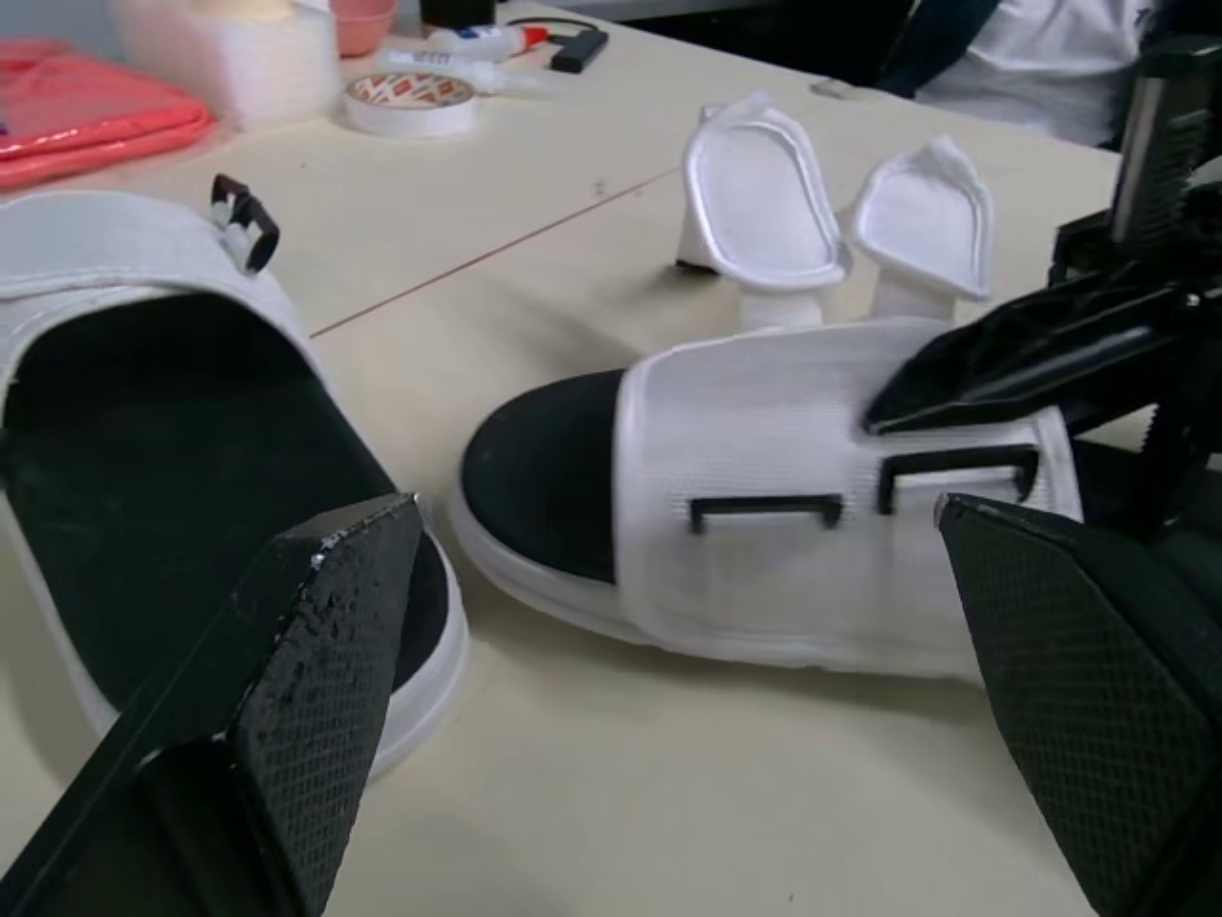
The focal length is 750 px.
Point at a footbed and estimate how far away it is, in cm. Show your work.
Pixel: (176, 438)
Opposite edges: (37, 559), (294, 352)
Size in the image = √((294 - 37)² + (559 - 352)²) = 330 px
True size ≈ 8.7 cm
Depth = focal length × true size / size in the image = 750 × 8.7 / 330 = 19.8 cm
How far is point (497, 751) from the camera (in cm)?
16.3
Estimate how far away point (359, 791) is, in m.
0.08
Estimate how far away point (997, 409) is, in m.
0.15
